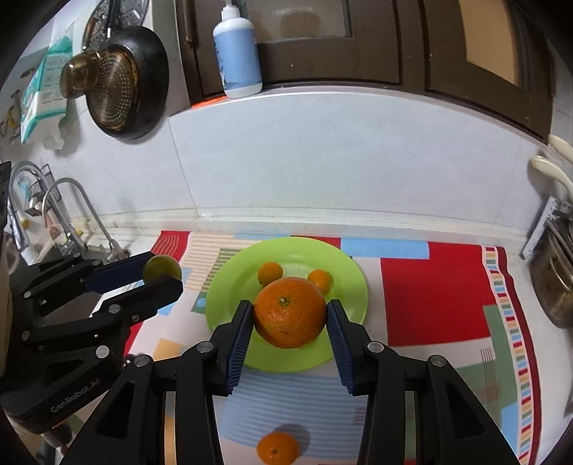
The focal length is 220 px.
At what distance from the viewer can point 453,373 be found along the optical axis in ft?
0.176

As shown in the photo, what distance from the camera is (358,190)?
31.7 centimetres

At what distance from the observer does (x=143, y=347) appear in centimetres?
24.7

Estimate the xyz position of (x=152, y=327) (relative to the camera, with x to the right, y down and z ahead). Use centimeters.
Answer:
(-21.0, 12.4, 27.4)

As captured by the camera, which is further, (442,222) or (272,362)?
(442,222)

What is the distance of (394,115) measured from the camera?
22.8 cm

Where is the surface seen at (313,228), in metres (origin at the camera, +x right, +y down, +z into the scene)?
(0.040, -0.029, 0.363)

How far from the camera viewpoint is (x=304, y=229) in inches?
14.40

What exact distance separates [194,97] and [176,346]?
0.412 m

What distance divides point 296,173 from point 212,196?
0.159 meters

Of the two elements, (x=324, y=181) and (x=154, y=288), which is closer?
(x=154, y=288)

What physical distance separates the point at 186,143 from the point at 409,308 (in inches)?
16.63

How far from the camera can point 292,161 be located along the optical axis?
306mm

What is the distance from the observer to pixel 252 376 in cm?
22.1

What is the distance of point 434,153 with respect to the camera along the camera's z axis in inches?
9.68

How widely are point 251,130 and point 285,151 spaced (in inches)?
2.35

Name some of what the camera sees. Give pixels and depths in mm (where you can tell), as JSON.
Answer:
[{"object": "patterned mat", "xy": [430, 286], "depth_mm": 280}, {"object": "green fruit", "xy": [162, 269], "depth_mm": 129}, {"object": "small orange", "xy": [278, 447]}, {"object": "soap bottle", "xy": [238, 54]}]
